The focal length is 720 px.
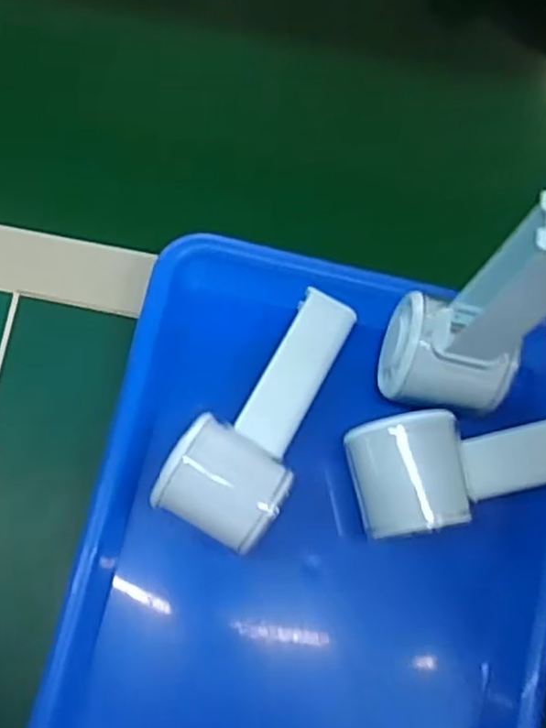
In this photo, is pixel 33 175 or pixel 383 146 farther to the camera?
pixel 33 175

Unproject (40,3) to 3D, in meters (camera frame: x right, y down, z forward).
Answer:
(-0.265, -0.399, 0.842)

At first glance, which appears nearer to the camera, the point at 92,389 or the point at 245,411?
the point at 245,411

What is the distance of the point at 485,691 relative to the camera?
379 millimetres

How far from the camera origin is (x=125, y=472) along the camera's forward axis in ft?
1.27

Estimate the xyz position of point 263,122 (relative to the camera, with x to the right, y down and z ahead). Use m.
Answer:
(-0.017, -0.263, 0.854)

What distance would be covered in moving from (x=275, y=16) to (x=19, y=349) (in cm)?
56.6

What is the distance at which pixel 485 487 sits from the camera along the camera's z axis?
0.38 meters

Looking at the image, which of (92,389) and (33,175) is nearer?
(92,389)

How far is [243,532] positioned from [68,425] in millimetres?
133

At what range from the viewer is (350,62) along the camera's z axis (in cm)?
80.1

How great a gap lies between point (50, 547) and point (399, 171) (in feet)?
1.80

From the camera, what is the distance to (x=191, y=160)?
886 millimetres

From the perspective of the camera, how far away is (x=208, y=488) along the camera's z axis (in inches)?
13.80

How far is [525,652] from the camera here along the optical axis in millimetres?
379

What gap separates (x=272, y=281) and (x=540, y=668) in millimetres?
254

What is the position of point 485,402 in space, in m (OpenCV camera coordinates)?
(0.109, 0.023, 0.397)

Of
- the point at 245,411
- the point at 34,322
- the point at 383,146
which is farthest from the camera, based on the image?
the point at 383,146

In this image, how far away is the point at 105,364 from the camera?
42.2cm

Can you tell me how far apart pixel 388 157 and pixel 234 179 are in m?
0.18

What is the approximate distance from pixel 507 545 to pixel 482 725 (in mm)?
96

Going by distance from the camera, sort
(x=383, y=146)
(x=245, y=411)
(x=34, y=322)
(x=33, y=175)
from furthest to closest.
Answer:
(x=33, y=175)
(x=383, y=146)
(x=34, y=322)
(x=245, y=411)

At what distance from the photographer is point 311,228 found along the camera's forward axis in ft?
2.82
